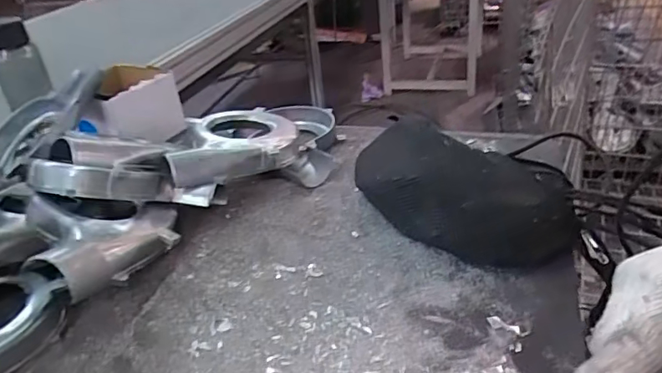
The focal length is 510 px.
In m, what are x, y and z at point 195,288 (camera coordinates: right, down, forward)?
(-0.135, 0.102, 0.509)

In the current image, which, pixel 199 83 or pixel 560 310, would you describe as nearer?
pixel 560 310

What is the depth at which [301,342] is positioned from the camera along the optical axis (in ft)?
1.438

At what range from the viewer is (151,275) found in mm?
531

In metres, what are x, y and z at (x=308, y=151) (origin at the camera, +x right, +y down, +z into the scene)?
(-0.030, -0.046, 0.686)

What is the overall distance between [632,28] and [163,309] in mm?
1639

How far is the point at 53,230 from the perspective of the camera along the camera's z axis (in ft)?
1.611

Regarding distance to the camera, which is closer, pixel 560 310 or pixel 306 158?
pixel 560 310

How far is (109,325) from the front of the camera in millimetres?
474

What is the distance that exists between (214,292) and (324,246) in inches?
4.87

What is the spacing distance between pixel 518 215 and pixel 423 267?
0.104m

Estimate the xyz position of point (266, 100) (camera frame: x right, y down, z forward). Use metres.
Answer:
(-0.365, -0.483, 2.888)

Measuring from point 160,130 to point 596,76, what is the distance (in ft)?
4.461

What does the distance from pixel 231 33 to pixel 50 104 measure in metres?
0.760

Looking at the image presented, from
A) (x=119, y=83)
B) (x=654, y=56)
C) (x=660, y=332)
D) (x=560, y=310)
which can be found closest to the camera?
(x=660, y=332)

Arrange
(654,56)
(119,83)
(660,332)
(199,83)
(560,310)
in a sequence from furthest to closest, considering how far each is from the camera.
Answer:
(654,56) → (199,83) → (119,83) → (560,310) → (660,332)

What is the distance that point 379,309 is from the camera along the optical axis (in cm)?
46.1

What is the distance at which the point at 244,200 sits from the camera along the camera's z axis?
2.113 ft

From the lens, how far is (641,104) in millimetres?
1572

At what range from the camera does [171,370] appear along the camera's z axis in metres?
0.425

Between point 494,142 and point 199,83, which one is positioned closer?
point 494,142

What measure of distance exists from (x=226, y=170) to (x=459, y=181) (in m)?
0.267

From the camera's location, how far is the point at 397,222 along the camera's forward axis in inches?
21.25
